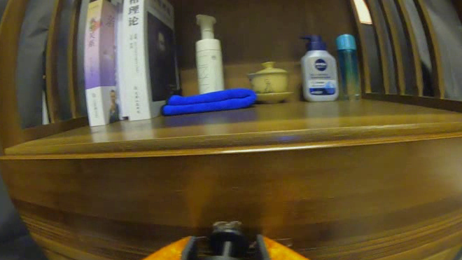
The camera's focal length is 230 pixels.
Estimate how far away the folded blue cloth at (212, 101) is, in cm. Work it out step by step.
Real span: about 13.4 cm
Edges: (164, 106), (256, 97)
Span in pixels = sqrt((256 - 164)^2 + (106 - 97)^2) = 92 px
Distance = focal length * real span / span in pixels = 230 * 13.4 / 92 = 33.5 cm
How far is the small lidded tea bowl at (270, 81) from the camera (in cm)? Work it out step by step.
Real span: about 6.6 cm
Edges: (251, 86), (289, 79)
Span in pixels = sqrt((289 - 251)^2 + (86 - 79)^2) = 39 px
Distance = focal length * real span / span in pixels = 230 * 6.6 / 39 = 38.9 cm
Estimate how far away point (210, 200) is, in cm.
14.2
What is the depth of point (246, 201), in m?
0.14
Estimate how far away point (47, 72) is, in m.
0.23
